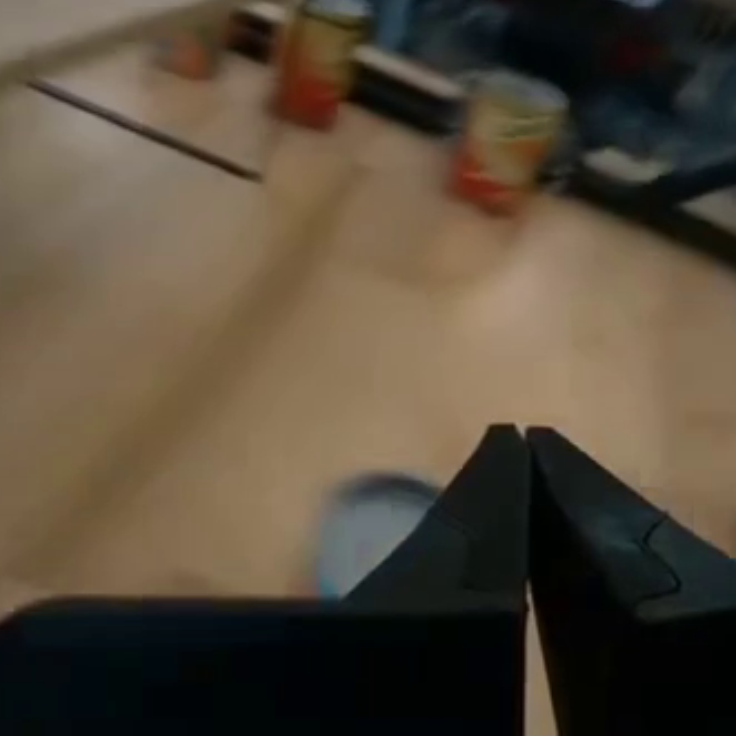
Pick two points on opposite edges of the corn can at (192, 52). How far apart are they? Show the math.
Actual size ≈ 5.3 cm
Edge pixels: (154, 52), (221, 52)
Size in the image = 221 − 154 = 67 px
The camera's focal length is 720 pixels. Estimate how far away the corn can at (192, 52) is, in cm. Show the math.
Distance from the camera = focal length × actual size ÷ size in the image = 720 × 5.3 ÷ 67 = 57.0 cm
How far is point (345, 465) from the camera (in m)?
0.340
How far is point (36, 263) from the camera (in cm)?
36.9
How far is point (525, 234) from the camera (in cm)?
59.7
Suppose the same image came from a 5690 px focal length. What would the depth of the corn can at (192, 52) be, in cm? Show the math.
Distance from the camera = focal length × actual size ÷ size in the image = 5690 × 5.3 ÷ 67 = 450.1 cm
